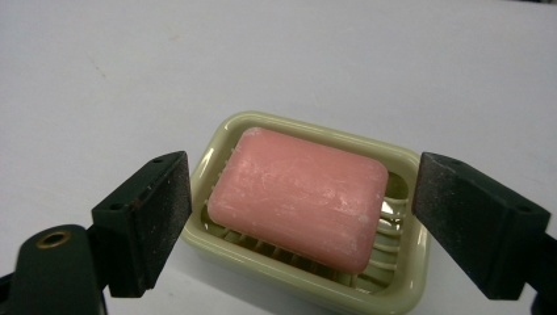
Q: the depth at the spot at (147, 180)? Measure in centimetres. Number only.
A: 7.5
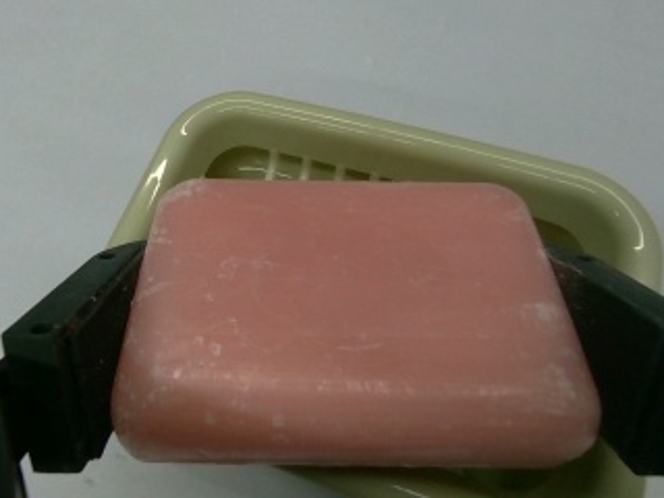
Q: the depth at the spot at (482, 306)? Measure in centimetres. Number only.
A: 7.3
